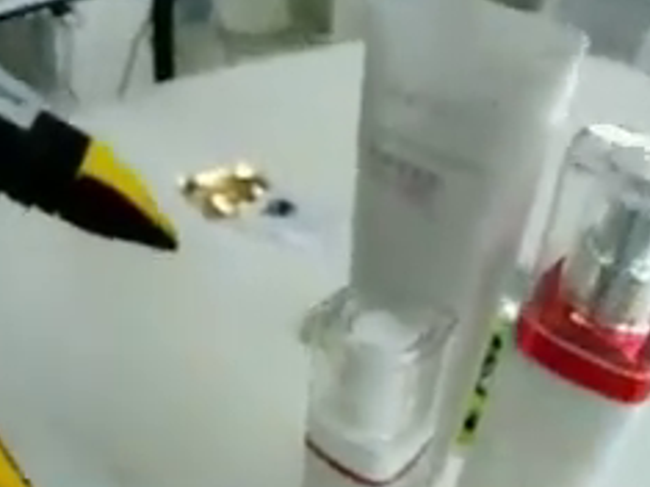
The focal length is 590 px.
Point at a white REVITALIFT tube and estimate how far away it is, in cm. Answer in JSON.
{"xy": [466, 92], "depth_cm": 12.8}
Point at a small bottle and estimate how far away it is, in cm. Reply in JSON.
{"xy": [374, 374], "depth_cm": 13.0}
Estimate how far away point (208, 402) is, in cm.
26.2
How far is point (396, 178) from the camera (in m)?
0.15
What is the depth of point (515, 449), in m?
0.14
